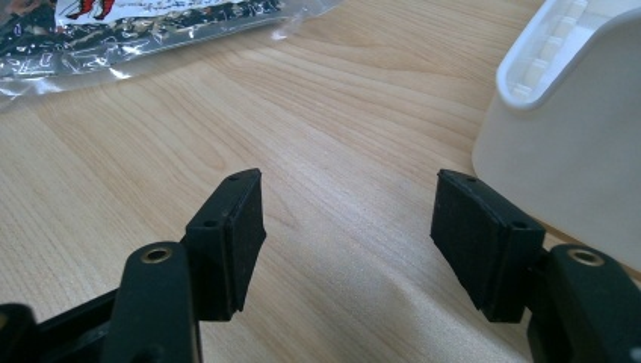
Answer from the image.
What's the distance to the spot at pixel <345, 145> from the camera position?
about 16.7 centimetres

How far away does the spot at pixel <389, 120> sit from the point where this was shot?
about 17.6 centimetres

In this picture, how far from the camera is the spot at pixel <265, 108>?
about 18.4 centimetres

